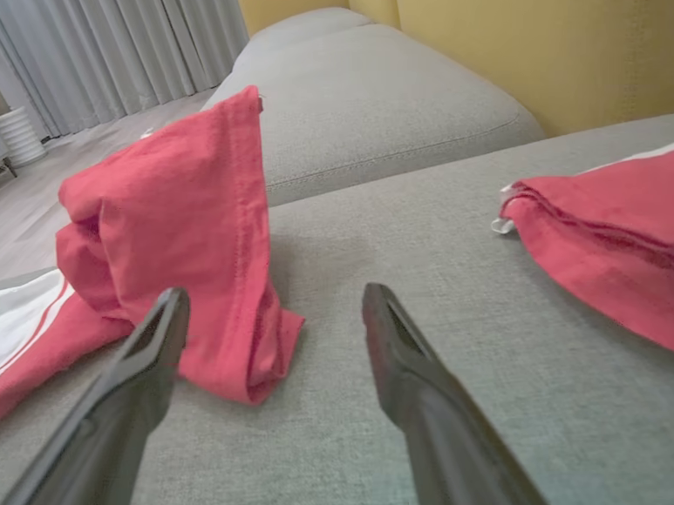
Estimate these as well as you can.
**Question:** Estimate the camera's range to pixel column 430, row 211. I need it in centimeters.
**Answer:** 29.7cm

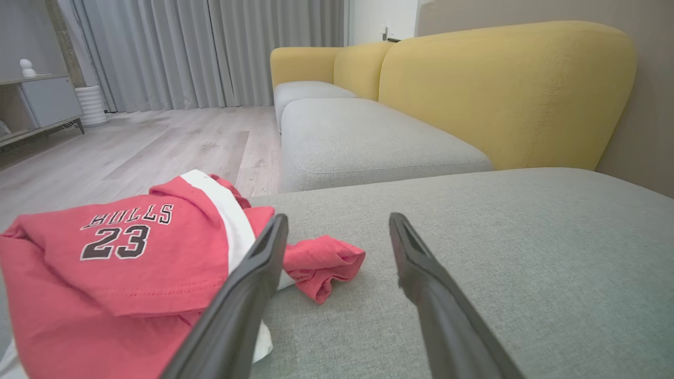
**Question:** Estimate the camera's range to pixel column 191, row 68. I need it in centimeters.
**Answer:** 300.7cm

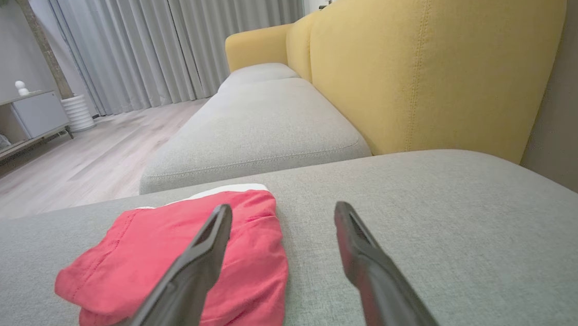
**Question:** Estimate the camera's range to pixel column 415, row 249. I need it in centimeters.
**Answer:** 21.9cm

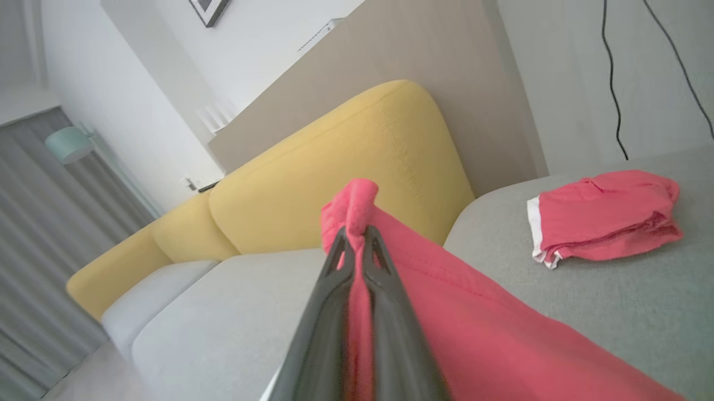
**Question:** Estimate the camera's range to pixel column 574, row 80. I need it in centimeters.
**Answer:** 80.3cm

